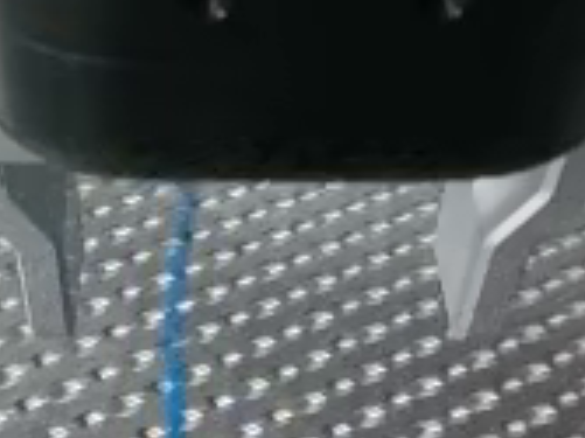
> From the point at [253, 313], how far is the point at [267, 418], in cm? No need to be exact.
5
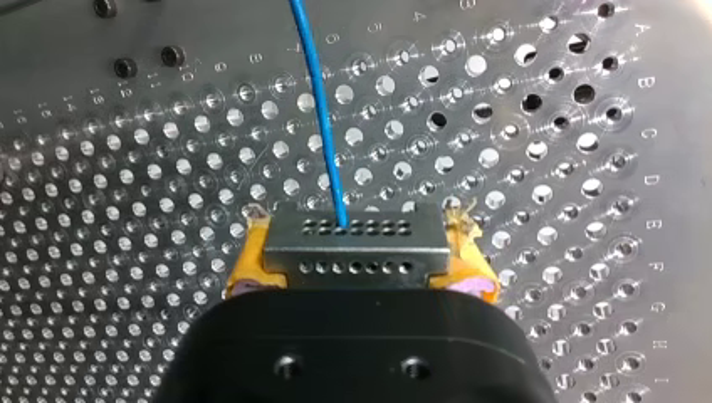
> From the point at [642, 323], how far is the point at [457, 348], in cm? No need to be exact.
20
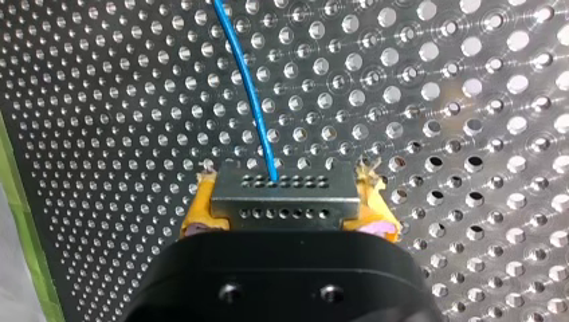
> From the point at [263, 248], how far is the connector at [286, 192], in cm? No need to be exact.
4
